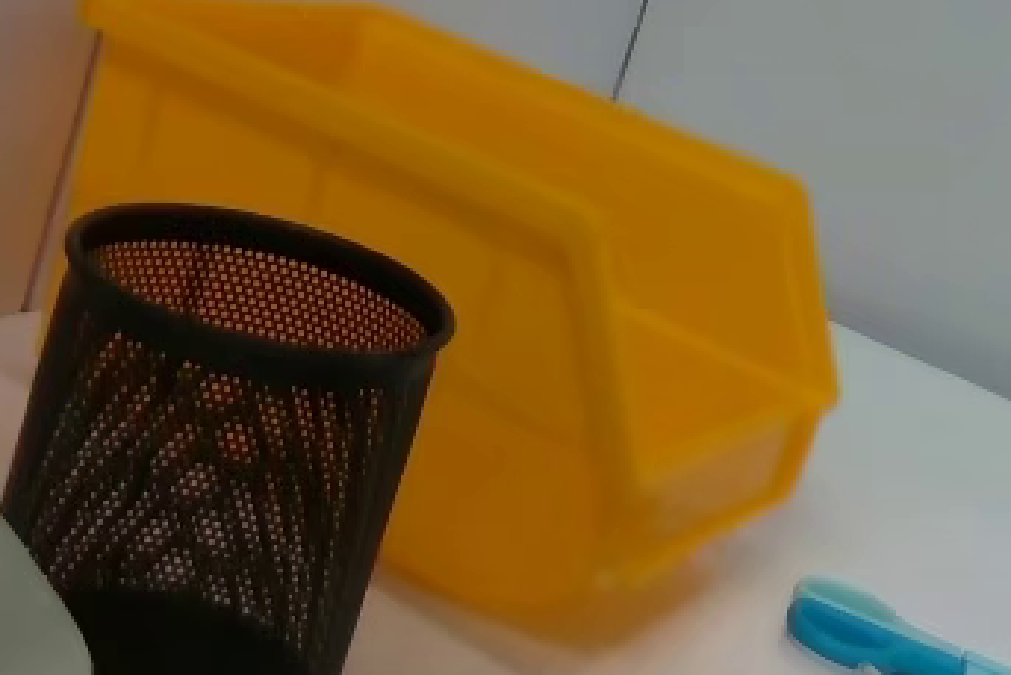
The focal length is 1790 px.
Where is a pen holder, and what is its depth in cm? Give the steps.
Pixel: (219, 487)
Edge pixels: (9, 465), (379, 556)
Size in pixels = sqrt((379 - 9)^2 + (556 - 465)^2) = 381 px
Physical size: about 7.8 cm
Depth = focal length * physical size / size in pixels = 1790 * 7.8 / 381 = 36.6 cm
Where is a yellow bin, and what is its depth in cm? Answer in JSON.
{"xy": [526, 281], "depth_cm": 46.6}
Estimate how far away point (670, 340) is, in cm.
58.6
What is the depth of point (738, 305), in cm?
58.1
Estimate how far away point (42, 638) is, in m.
0.317
